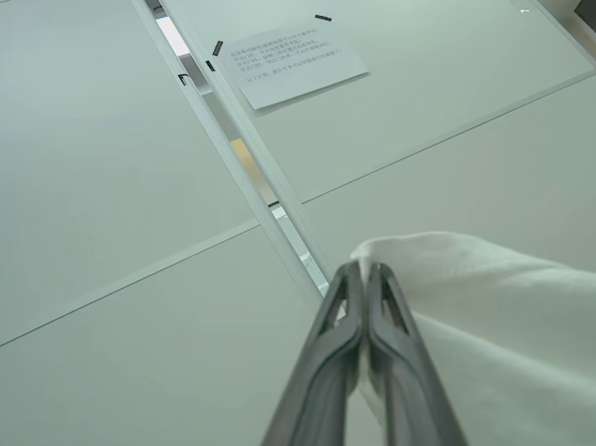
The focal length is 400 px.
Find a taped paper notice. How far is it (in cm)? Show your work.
Pixel: (289, 62)
Edges: (228, 80), (346, 43)
Apparent size = √((346 − 228)² + (80 − 43)²) = 124 px
True size ≈ 24.5 cm
Depth = focal length × true size / apparent size = 400 × 24.5 / 124 = 79.0 cm
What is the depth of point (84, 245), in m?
0.571
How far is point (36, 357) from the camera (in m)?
0.516
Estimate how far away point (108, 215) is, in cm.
59.0
